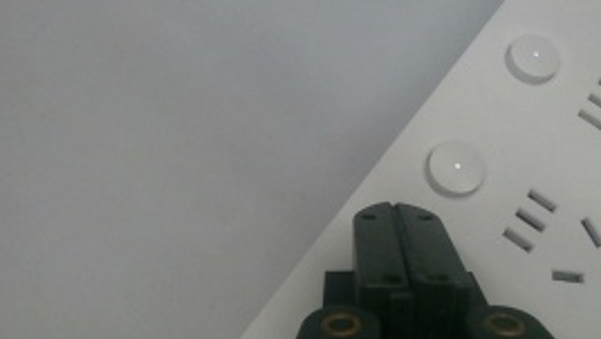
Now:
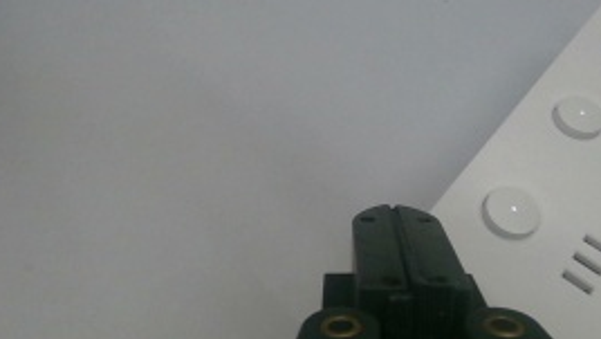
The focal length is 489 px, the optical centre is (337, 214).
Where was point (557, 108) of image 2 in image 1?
[510, 49]
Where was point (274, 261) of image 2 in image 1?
[221, 220]
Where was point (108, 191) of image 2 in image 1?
[43, 153]
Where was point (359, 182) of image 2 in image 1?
[308, 131]
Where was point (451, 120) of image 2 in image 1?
[406, 56]
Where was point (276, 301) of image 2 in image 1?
[225, 262]
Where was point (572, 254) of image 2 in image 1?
[516, 211]
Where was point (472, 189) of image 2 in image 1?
[416, 145]
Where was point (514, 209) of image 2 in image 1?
[458, 166]
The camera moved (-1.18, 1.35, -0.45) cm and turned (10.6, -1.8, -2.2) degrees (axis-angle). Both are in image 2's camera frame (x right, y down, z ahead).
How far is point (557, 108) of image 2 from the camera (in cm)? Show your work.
Same point in image 1: (510, 49)
Lens distortion: small
Corrected for the turn = (510, 49) rotated by (-10.6, 1.8, 2.2) degrees = (524, 150)
Parallax in y = 150 - 108 = 42 px
Pixels from centre = 150 - 214 = -64 px
Depth = (focal length * move down - pixels from centre * move ahead) / parallax = (489 * 1.35 - (-64) * (-0.45)) / 42 = (660.15 - 28.8) / 42 = 631.35 / 42 = 15.0 cm
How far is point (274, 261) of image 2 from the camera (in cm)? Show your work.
Same point in image 1: (221, 220)
Lens distortion: small
Corrected for the turn = (221, 220) rotated by (-10.6, 1.8, 2.2) degrees = (233, 307)
Parallax in y = 307 - 261 = 46 px
Pixels from centre = 307 - 214 = 93 px
Depth = (focal length * move down - pixels from centre * move ahead) / parallax = (489 * 1.35 - 93 * (-0.45)) / 46 = (660.15 - (-41.85)) / 46 = 702 / 46 = 15.3 cm
